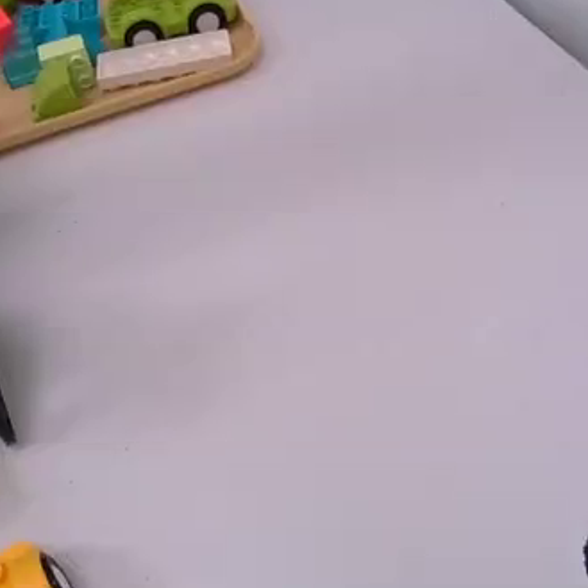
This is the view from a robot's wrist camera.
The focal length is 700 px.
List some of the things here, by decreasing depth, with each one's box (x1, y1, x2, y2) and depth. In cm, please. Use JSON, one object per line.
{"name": "blue toy block", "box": [14, 5, 38, 45], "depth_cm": 53.4}
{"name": "blue toy block", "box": [2, 14, 41, 89], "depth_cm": 50.8}
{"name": "white toy block", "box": [97, 29, 232, 91], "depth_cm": 49.0}
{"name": "light green toy block", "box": [38, 34, 95, 91], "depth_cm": 48.1}
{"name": "light green toy block", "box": [32, 57, 82, 122], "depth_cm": 46.0}

